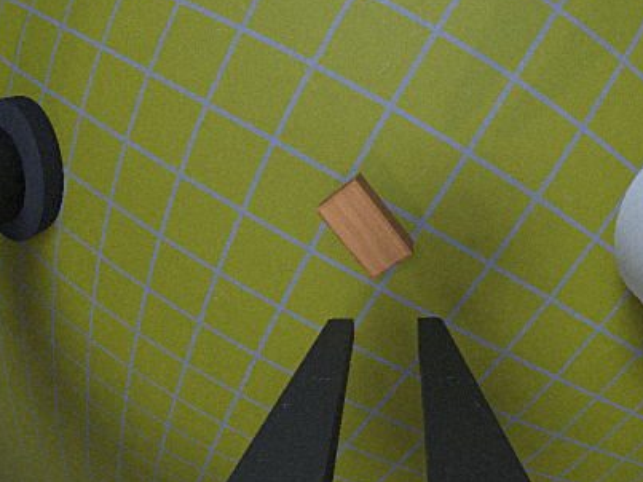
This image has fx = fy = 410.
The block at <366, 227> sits 6.4 inches from the camera.
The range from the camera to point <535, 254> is 6.6 inches.
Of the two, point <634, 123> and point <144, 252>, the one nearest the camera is point <634, 123>.
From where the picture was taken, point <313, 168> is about 7.0 inches away.
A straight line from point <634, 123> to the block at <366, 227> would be 5.1 inches long.
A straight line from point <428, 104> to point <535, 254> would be 3.3 inches long.
